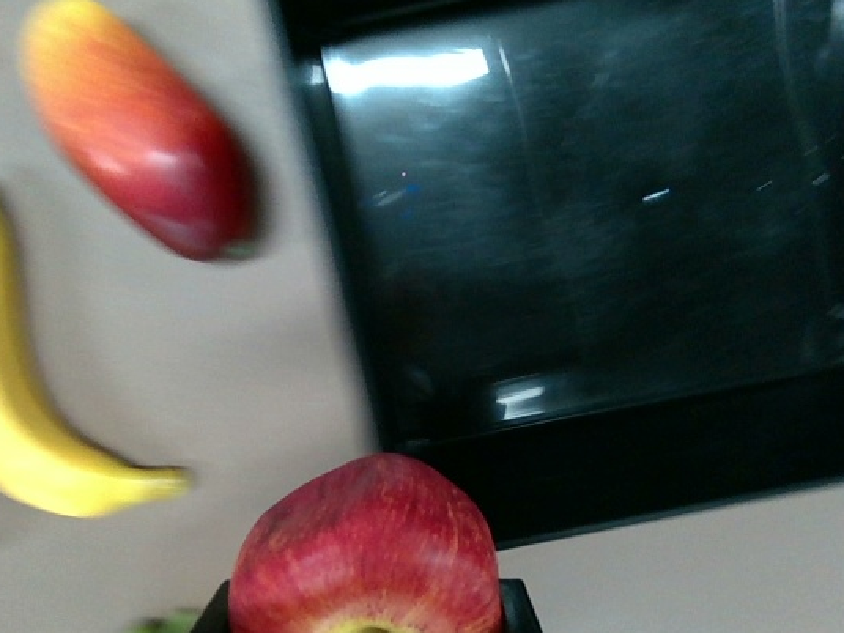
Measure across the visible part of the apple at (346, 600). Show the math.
True size ≈ 6.1 cm
Endpoints: (230, 600), (499, 600)
Size in pixels = 499 - 230 = 269 px
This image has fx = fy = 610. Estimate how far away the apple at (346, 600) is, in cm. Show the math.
Depth = focal length × true size / size in pixels = 610 × 6.1 / 269 = 13.8 cm
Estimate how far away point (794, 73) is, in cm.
29.4
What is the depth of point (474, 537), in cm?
14.2
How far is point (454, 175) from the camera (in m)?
0.306
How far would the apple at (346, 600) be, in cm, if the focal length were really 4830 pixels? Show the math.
Depth = focal length × true size / size in pixels = 4830 × 6.1 / 269 = 109.5 cm
